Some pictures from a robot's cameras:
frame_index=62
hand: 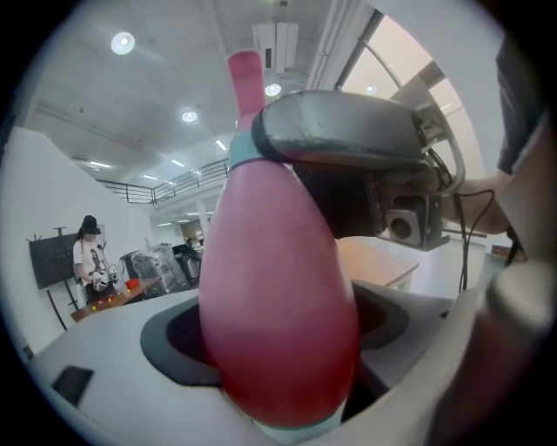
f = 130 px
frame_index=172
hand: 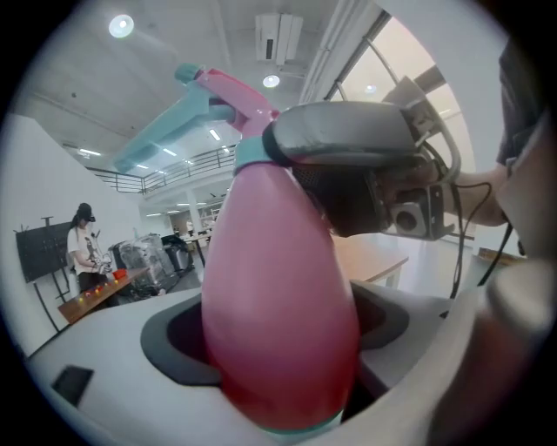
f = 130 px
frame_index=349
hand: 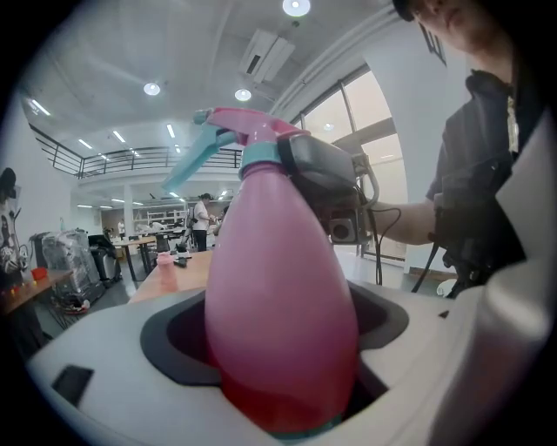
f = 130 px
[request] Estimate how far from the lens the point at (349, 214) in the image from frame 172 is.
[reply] 8.7 centimeters
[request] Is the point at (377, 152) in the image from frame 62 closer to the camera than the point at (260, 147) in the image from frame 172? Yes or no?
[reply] Yes
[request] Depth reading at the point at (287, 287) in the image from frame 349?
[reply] 4.7 centimeters
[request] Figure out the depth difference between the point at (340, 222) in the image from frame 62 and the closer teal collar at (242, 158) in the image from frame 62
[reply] 2.1 centimeters
